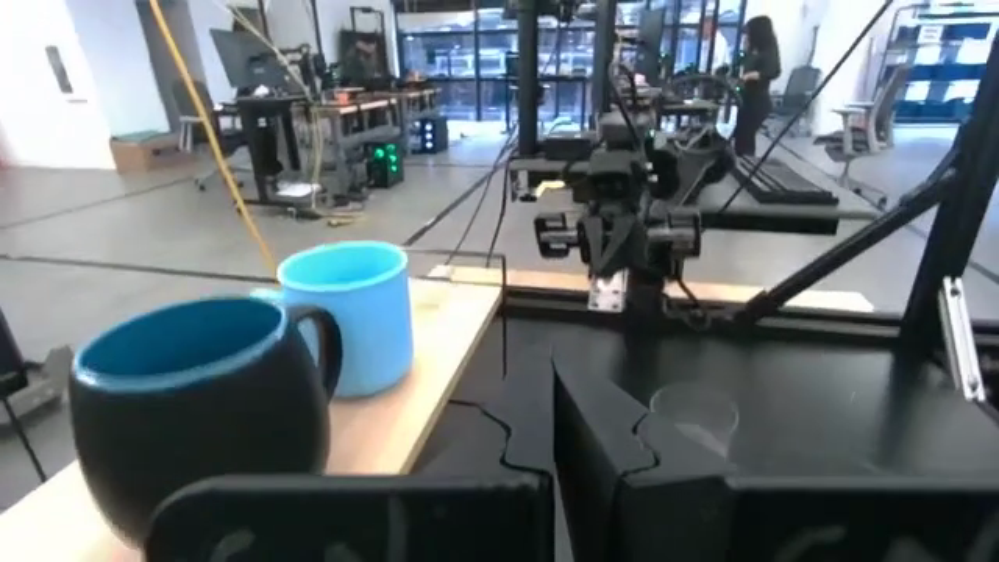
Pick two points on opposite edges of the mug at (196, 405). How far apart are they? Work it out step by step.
Physical size ≈ 14.4 cm
Opposite edges: (77, 452), (341, 350)
Apparent size = sqrt((341 - 77)^2 + (452 - 350)^2) = 283 px
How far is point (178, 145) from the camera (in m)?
5.477
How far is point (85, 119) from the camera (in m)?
5.012
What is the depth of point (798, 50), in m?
4.208
